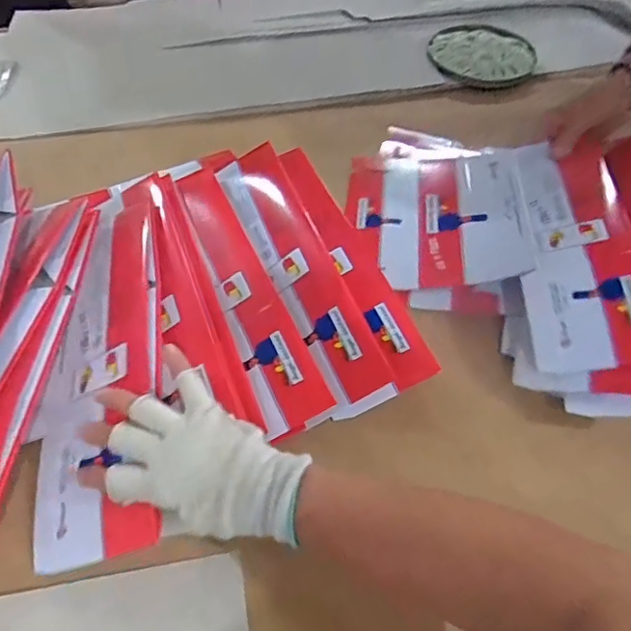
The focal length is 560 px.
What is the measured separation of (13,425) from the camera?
448 mm

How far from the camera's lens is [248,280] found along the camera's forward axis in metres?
0.545

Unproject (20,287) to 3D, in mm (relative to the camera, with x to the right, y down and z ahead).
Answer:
(-270, -26, 513)

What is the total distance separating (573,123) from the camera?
25.84 inches

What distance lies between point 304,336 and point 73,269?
243 mm

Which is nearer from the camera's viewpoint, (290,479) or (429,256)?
(290,479)

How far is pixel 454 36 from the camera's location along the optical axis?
0.928 m

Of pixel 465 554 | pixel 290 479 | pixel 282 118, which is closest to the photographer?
pixel 465 554

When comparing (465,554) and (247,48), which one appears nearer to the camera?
(465,554)

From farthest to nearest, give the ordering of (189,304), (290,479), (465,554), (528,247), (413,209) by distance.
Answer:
(413,209), (528,247), (189,304), (290,479), (465,554)

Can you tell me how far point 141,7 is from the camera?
0.963m

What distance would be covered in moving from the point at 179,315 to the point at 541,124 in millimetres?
521

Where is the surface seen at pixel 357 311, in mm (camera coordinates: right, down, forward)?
(38, -4, 510)

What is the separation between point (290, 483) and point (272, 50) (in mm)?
739

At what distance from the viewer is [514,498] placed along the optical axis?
1.527 feet

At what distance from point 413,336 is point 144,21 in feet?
2.469

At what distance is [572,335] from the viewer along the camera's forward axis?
0.488m

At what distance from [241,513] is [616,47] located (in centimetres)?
85.0

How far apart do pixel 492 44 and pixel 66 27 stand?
695 millimetres

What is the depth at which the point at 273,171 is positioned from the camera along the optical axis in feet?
2.094

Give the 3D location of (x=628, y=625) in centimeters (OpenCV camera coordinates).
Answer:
(14.8, 14.7, 26.5)

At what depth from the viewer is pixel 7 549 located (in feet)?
1.410

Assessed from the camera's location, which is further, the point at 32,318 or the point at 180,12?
the point at 180,12
